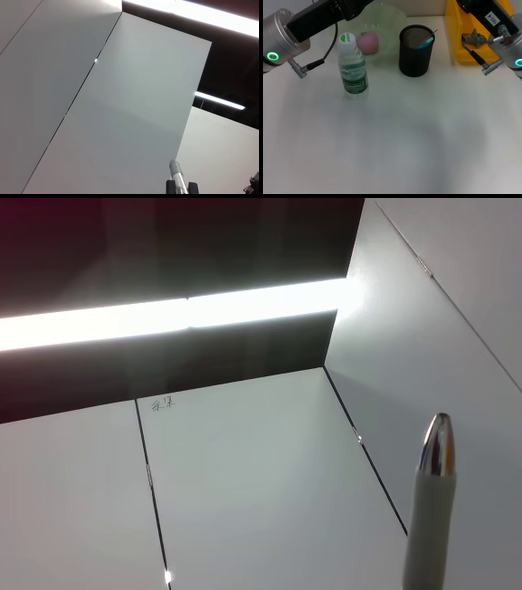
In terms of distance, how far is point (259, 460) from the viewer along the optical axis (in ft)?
3.373

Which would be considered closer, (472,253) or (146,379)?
(472,253)

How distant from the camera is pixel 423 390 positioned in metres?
0.813

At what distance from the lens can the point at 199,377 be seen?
11.754 ft

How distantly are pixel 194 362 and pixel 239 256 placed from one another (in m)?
0.788

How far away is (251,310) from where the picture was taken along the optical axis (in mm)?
3239

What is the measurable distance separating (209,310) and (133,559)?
2400 mm

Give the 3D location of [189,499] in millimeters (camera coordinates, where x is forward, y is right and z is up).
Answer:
(968, -126, -186)

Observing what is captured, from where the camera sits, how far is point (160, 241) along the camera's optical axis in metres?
2.832

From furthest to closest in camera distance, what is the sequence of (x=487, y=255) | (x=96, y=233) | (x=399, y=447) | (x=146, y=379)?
(x=146, y=379) → (x=96, y=233) → (x=399, y=447) → (x=487, y=255)

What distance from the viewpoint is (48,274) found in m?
2.815

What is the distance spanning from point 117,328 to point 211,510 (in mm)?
2323

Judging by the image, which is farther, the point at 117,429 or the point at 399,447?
the point at 117,429

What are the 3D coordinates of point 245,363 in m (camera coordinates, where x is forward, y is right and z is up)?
(3.593, -0.101, 0.202)

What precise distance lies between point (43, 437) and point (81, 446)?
0.246 ft

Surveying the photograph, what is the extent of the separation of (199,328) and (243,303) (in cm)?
29.7

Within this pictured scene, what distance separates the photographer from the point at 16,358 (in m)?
3.106

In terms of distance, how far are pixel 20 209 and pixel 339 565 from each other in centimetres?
229.8

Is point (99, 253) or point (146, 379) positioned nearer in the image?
point (99, 253)

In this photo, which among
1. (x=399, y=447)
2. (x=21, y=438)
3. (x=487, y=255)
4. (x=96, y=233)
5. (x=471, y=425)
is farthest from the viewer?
(x=96, y=233)

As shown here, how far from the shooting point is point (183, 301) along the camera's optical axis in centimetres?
307.1

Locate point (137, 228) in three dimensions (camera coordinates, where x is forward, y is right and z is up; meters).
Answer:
(2.744, -0.615, 0.823)

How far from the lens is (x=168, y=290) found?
3.079m
